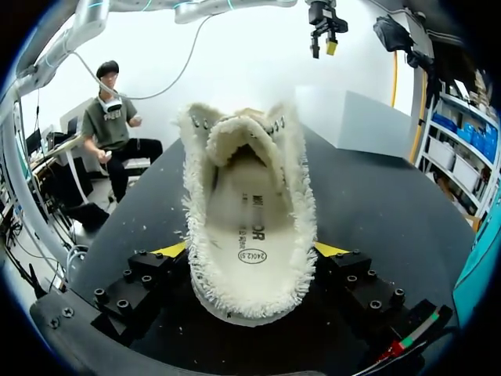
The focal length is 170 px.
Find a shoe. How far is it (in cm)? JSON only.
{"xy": [250, 211], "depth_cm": 12.9}
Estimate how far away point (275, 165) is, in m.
0.133
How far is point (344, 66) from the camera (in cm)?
109.6
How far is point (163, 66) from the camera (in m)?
1.031
